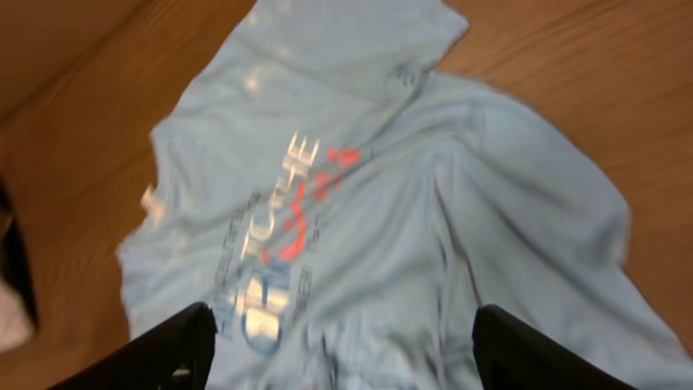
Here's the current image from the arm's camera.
measured fingertip distance to the T-shirt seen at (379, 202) (cm) ... 27
